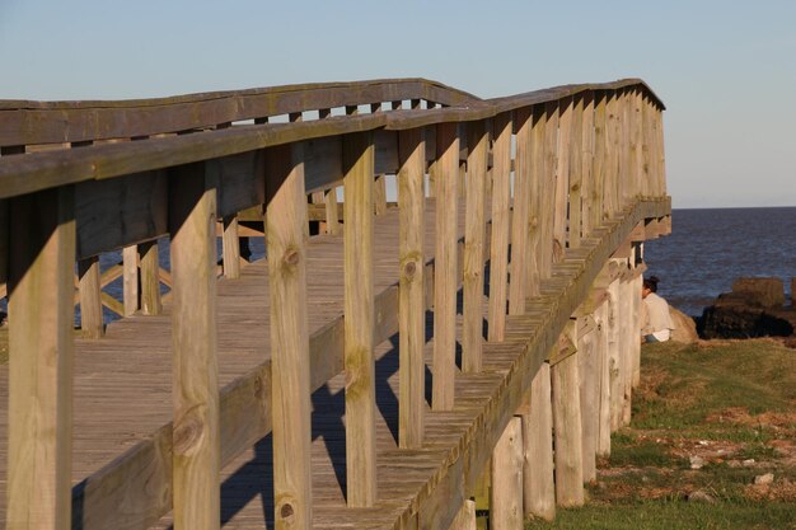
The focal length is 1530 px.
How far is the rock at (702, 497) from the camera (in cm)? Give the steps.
Opposite edges: (687, 497), (715, 499)
Real span ≈ 23.6 cm
Span in the image = √((715 − 687)² + (499 − 497)²) = 28 px
Depth = focal length × real span / span in the image = 1530 × 23.6 / 28 = 1289.6 cm
